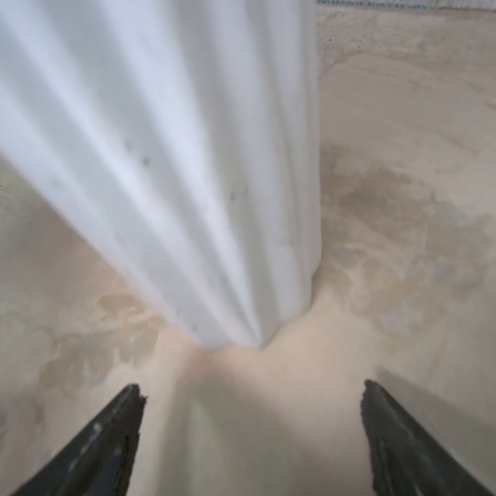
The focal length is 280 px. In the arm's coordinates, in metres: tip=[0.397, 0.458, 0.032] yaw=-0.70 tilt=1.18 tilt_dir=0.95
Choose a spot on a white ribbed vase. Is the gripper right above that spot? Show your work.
White ribbed vase: at (160, 149)
Going straight down, the gripper lands at: (256, 413)
Error right in the image ≈ 0.001 m
Error up in the image ≈ 0.019 m
Image right, in the arm's axes = (cos(yaw), sin(yaw)) = (cos(-0.70), sin(-0.70)) = (0.765, -0.644)
Image up, in the arm's axes = (-sin(yaw), cos(yaw)) = (0.644, 0.765)
Move = error right · image right + error up · image up = 0.001 · (0.765, -0.644) + 0.019 · (0.644, 0.765) = (0.013, 0.014) m
Target = tip + move = (0.397, 0.458) + (0.013, 0.014) = (0.410, 0.472) m
Length of the move = √(0.013² + 0.014²) = 0.019 m
Lined up (within 0.02 m)? 0.019 < 0.02, so yes
